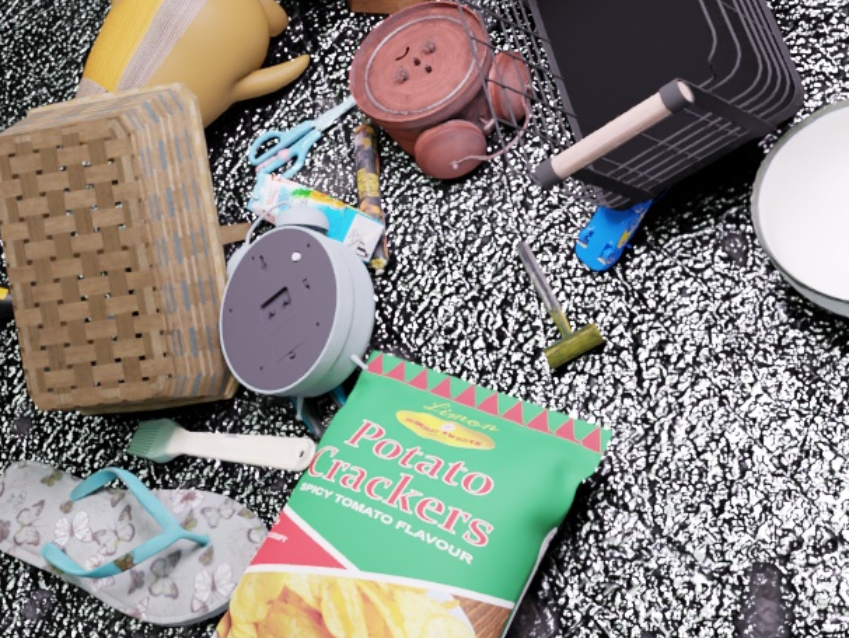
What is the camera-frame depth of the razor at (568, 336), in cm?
92.0
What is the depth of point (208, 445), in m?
0.93
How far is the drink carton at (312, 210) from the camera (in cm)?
102.1
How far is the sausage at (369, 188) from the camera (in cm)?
103.7
